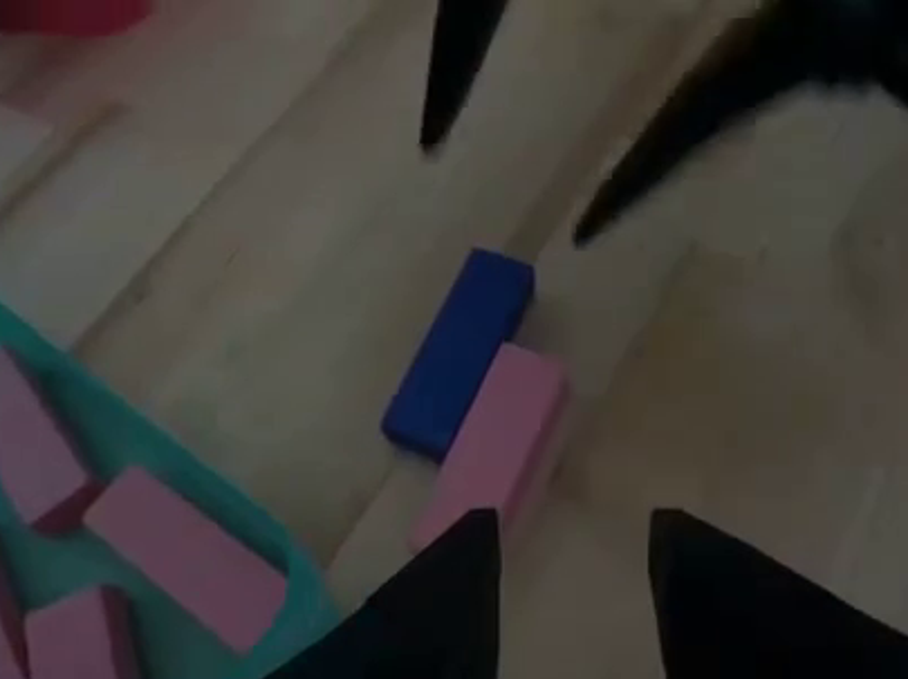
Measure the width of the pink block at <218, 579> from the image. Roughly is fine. Somewhere near 2cm.
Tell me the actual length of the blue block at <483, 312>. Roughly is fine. About 8cm, I think.
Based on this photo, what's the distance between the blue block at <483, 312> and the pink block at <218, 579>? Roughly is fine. Just about 12cm.
